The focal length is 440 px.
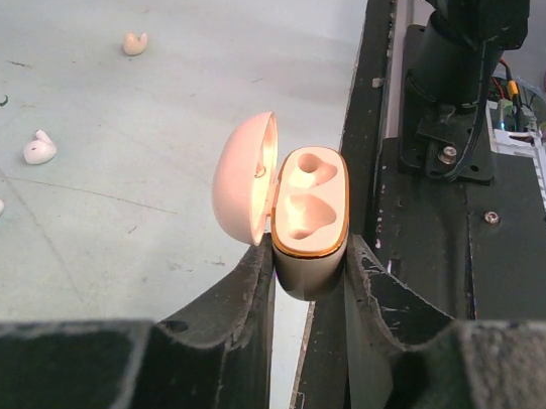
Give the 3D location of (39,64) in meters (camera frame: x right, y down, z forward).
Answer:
(-0.188, -0.114, 0.371)

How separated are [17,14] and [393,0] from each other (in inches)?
15.08

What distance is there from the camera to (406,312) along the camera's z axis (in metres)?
0.080

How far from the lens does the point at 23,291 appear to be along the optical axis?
25.0cm

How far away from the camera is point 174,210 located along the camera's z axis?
11.21 inches

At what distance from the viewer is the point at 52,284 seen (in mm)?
253

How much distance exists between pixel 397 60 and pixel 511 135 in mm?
127

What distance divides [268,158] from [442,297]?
167mm

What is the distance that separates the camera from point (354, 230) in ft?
0.947

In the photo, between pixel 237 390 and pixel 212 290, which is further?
pixel 212 290

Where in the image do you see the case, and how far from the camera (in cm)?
(307, 213), 12.8 cm

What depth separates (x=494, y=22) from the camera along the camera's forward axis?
0.251 metres

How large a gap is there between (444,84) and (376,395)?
30.0cm

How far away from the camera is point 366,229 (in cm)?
28.7

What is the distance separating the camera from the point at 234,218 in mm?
121

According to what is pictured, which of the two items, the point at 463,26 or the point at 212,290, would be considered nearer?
the point at 212,290

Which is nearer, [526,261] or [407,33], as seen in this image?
[526,261]

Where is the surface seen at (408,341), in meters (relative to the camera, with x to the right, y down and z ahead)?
(0.020, 0.020, 0.062)
